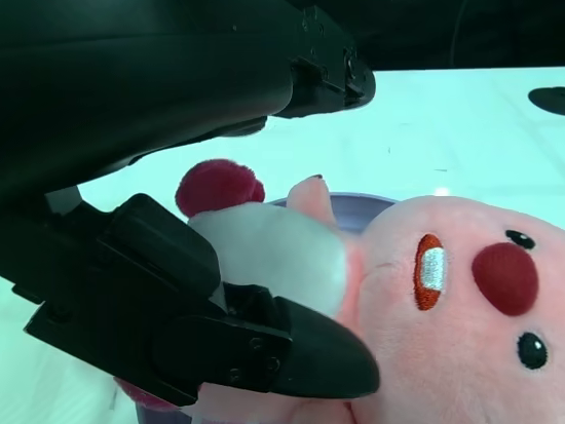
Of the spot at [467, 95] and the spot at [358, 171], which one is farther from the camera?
the spot at [467, 95]

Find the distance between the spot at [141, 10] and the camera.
about 6.2 cm

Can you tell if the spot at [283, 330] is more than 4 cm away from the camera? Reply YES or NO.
YES

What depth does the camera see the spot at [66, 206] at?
about 7.8 cm

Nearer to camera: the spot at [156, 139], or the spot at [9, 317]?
the spot at [156, 139]

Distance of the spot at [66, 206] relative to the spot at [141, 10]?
about 3.9 cm

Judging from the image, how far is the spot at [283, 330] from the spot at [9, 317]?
about 22.1 cm

